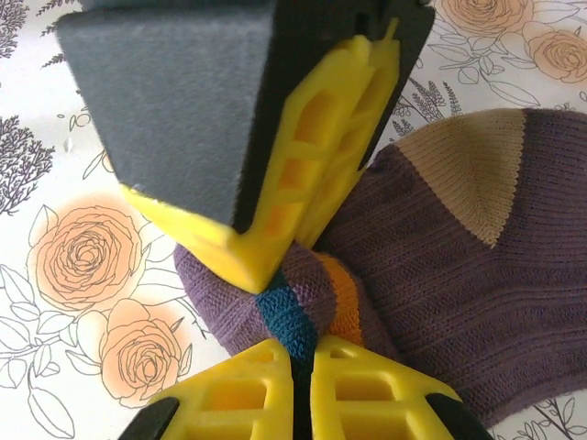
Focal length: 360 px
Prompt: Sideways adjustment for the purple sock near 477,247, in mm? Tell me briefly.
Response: Close to 51 millimeters right.

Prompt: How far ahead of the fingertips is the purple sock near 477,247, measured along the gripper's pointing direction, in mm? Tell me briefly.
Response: About 20 millimeters, forward only.

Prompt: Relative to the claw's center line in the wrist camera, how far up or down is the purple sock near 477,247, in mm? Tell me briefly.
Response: Jog 21 millimeters up.

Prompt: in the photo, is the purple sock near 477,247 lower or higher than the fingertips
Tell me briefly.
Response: The purple sock near 477,247 is higher in the photo.

